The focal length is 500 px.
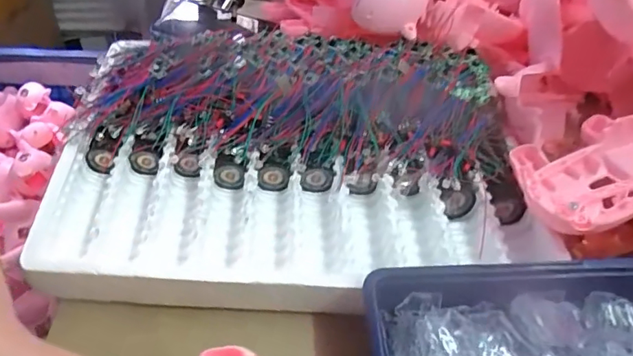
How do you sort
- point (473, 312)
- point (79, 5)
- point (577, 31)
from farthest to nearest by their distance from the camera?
point (79, 5), point (577, 31), point (473, 312)

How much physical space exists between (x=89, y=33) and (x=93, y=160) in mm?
1298

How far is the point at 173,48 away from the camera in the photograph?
420 mm

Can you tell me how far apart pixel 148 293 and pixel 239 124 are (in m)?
0.145

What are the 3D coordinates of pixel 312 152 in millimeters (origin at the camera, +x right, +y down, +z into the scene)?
(-4, -20, 391)

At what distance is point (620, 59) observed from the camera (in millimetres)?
407

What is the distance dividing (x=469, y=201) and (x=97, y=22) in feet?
4.635

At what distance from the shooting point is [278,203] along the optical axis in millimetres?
388

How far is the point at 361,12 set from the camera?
43.0 centimetres

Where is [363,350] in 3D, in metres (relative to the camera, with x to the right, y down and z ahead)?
(0.027, 0.106, 0.325)

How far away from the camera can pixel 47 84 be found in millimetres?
979

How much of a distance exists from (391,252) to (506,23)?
0.763 feet

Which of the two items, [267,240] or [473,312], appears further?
[267,240]

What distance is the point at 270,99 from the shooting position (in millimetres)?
395

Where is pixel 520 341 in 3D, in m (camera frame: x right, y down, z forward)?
(0.103, 0.083, 0.279)

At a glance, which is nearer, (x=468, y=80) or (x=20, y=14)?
(x=468, y=80)

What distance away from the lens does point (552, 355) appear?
0.895 ft

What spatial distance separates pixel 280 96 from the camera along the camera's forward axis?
40.1cm

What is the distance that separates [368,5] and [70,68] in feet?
2.490

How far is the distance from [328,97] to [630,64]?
0.225 m

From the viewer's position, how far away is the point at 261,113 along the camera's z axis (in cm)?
39.0

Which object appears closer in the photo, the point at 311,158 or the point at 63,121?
the point at 311,158

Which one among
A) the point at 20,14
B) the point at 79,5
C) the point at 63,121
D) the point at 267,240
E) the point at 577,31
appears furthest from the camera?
the point at 79,5
